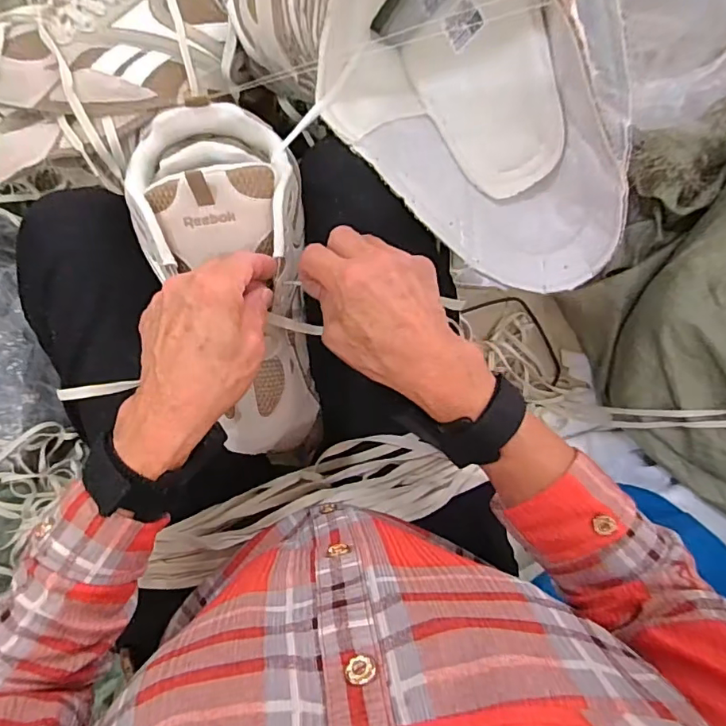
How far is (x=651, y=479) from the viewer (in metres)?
0.777

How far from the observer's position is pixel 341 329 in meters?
0.315

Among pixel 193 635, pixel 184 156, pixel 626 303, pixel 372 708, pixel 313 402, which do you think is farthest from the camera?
pixel 626 303

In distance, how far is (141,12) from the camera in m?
0.412

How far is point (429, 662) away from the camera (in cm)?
18.4

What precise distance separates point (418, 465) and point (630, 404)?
0.471m

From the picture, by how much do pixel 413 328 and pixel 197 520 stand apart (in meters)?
0.233

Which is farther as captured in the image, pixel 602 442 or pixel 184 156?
pixel 602 442

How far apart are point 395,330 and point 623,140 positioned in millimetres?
198

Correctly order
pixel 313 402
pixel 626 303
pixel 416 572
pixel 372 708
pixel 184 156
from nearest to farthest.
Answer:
pixel 372 708 < pixel 416 572 < pixel 184 156 < pixel 313 402 < pixel 626 303

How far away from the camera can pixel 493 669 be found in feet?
0.582

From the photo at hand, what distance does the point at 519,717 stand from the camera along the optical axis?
0.163 metres

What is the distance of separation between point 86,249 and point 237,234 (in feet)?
0.419

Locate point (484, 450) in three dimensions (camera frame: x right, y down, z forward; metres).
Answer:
(0.071, 0.054, 0.305)

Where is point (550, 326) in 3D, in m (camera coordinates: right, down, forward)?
(0.289, -0.051, 0.835)

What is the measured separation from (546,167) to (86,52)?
1.187ft

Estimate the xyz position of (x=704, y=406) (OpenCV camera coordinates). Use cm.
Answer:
(41.7, 5.8, 65.9)

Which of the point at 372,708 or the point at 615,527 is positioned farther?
the point at 615,527

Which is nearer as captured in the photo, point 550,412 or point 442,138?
point 442,138

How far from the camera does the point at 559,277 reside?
0.370m

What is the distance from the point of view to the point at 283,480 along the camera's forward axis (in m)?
0.418

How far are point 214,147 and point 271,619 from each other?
0.305 metres

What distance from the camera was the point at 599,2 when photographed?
1.107 ft
